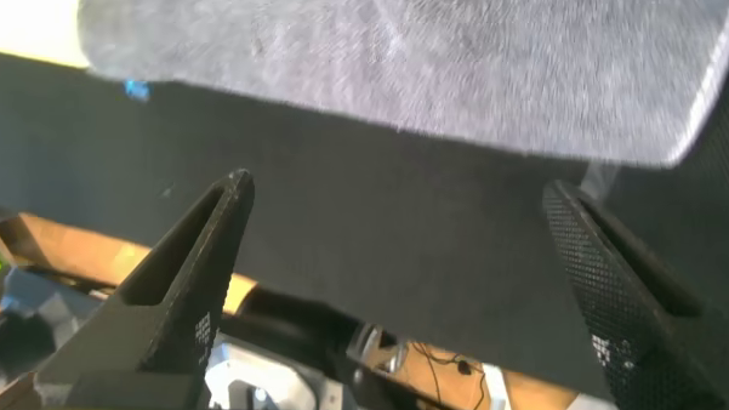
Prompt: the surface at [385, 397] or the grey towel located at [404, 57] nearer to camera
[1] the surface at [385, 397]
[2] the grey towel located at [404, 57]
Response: 2

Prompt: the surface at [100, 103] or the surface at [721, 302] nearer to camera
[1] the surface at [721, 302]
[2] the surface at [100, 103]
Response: 1

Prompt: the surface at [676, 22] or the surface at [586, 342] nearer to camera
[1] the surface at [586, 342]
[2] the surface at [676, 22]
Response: 2

